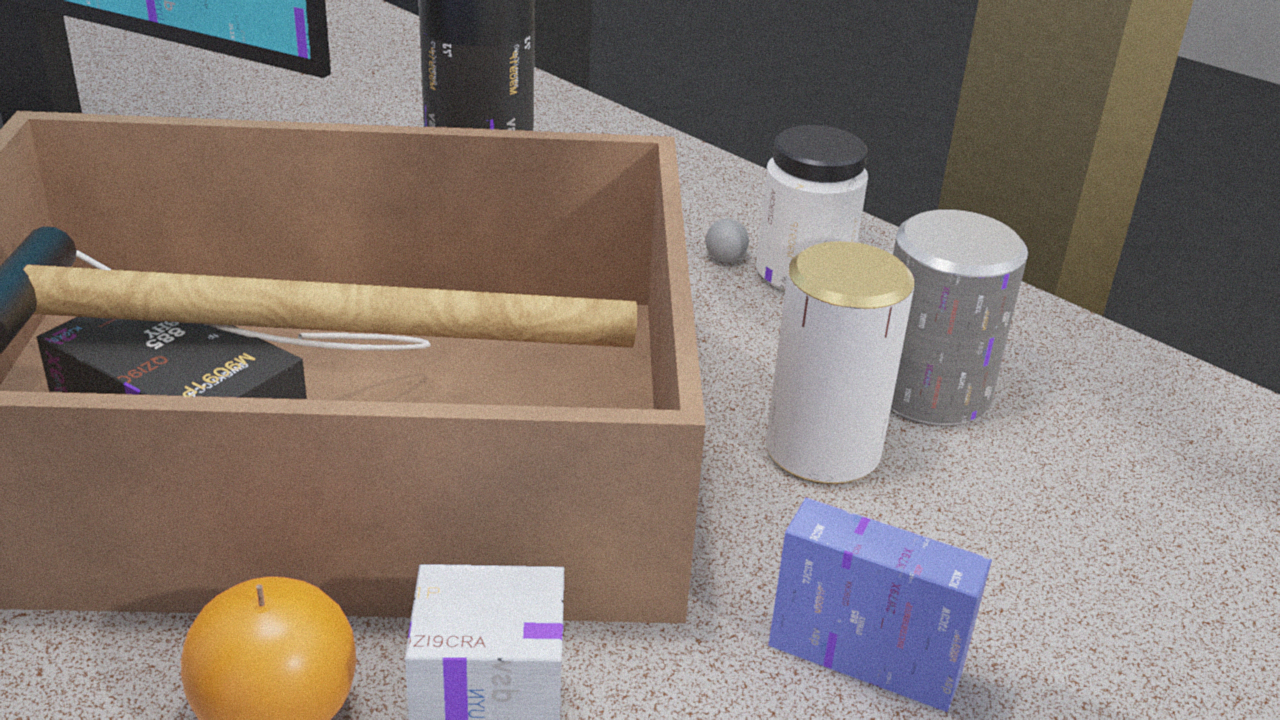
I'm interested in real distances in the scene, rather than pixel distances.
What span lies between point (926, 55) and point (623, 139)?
249.6 centimetres

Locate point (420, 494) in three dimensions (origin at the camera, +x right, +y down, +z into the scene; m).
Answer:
(-0.099, 0.060, 0.602)

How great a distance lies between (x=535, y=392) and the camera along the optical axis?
799 mm

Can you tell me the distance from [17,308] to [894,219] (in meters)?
1.975

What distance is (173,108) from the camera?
1.115 meters

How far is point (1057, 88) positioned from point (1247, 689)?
130.5 centimetres

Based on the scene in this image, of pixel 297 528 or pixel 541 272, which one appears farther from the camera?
pixel 541 272

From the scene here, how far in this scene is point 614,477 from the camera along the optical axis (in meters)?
0.599

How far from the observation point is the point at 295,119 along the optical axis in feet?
3.642

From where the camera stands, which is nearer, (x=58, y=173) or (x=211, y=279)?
(x=211, y=279)

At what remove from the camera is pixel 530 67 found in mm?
896

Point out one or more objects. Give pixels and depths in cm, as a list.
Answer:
- hammer (291, 303): 67.8 cm
- jar (810, 195): 86.7 cm

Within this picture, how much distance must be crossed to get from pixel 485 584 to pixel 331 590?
0.340 feet

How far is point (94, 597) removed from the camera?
24.88 inches

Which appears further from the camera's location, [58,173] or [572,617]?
[58,173]

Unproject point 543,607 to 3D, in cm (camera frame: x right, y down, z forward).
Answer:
(-4.0, 10.3, 55.9)

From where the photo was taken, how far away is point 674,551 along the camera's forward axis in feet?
2.048

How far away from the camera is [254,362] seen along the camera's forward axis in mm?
677
